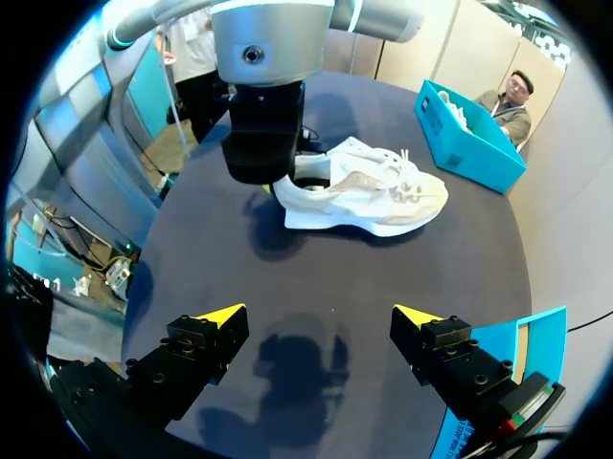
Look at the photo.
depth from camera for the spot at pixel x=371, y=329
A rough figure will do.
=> Depth: 28 cm.
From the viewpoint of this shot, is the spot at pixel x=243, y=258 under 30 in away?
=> yes
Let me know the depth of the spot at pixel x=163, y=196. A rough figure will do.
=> That's 82 cm.
